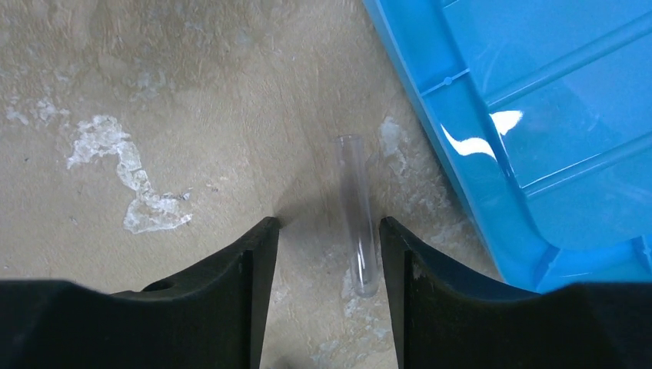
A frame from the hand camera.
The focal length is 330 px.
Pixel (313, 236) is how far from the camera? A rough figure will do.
15 cm
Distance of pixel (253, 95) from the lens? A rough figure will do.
13 cm
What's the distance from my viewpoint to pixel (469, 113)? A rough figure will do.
13 cm
